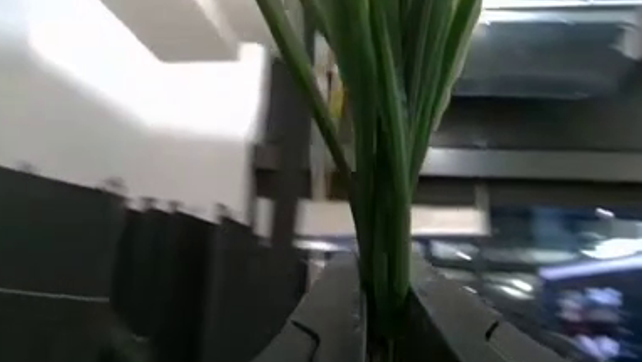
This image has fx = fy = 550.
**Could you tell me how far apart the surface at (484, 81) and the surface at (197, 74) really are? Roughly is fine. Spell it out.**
One hundred eighty-one centimetres.

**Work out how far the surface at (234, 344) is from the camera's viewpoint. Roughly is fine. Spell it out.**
Two hundred seventy-seven centimetres.

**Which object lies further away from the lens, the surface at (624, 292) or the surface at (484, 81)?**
The surface at (484, 81).

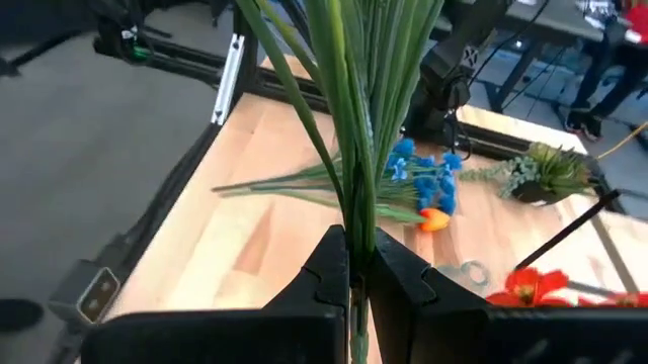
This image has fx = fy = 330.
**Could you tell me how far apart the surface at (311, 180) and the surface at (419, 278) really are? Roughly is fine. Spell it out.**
Forty-four centimetres.

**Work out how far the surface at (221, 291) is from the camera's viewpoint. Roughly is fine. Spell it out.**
Thirty-seven centimetres.

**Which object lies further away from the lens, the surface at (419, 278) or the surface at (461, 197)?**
The surface at (461, 197).

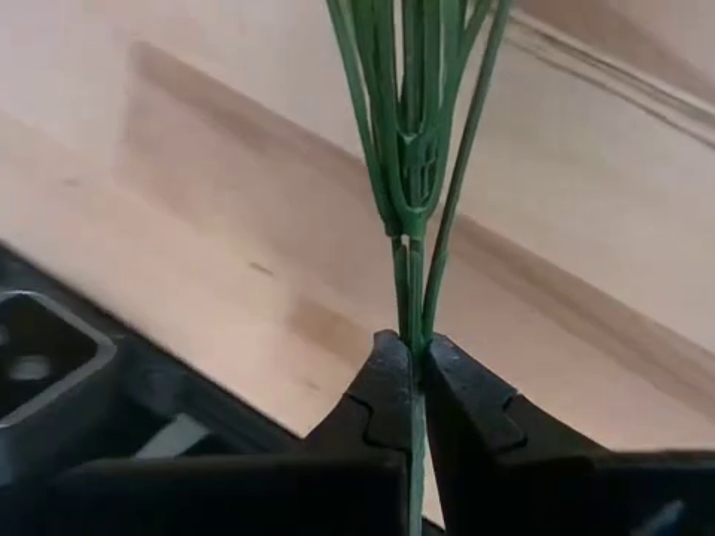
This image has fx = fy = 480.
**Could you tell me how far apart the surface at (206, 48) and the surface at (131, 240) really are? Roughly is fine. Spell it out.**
Seven centimetres.

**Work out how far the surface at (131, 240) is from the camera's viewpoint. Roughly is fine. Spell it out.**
Sixteen centimetres.

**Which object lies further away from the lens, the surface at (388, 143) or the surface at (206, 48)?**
The surface at (206, 48).

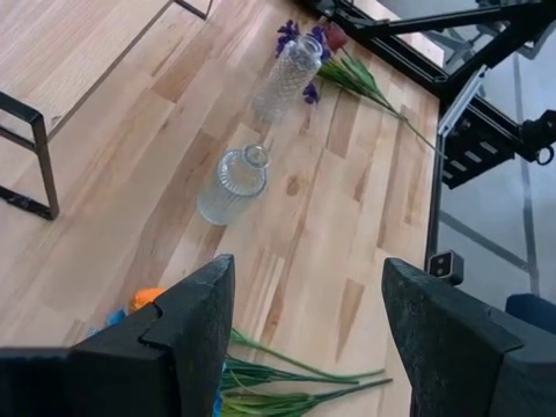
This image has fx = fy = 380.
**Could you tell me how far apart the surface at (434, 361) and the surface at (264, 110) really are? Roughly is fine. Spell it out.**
Fifty-two centimetres.

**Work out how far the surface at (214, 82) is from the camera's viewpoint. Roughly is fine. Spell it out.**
Fifty-six centimetres.

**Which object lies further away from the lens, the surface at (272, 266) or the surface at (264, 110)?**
The surface at (264, 110).

